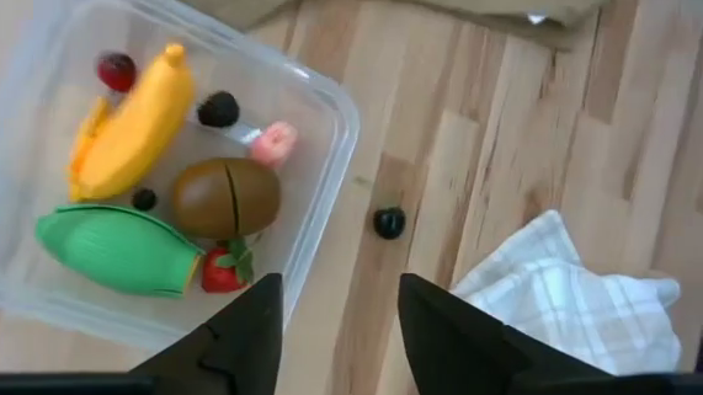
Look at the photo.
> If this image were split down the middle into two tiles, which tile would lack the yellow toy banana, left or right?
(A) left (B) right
(B)
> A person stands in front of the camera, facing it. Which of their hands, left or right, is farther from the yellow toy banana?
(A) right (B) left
(B)
